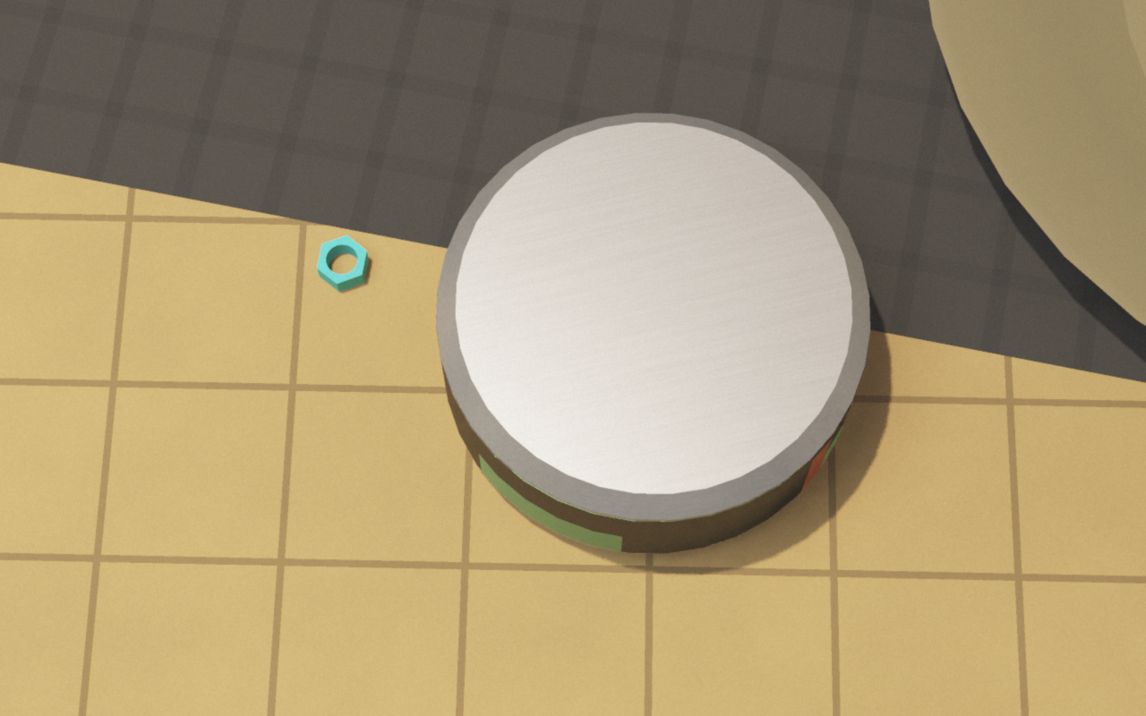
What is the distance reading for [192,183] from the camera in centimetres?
46.6

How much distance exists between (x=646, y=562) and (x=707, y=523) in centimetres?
2.7

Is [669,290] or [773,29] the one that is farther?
[773,29]

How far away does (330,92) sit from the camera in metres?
0.47

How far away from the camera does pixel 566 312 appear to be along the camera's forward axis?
419 millimetres

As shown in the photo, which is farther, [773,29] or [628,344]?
[773,29]

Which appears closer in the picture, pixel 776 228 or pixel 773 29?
pixel 776 228

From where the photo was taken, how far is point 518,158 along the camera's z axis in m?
0.43

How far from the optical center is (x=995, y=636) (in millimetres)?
435

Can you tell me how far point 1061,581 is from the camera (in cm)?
43.8

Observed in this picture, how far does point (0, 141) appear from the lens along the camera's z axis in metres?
0.47

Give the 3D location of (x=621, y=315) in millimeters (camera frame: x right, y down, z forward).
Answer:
(9, -8, 419)

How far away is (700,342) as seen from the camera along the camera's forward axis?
0.42m

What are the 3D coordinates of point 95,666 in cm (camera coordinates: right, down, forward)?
(-9.5, 6.1, 43.2)

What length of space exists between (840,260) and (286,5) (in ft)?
0.47

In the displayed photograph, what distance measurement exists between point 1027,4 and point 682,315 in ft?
0.37

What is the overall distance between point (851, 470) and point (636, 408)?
0.189 feet
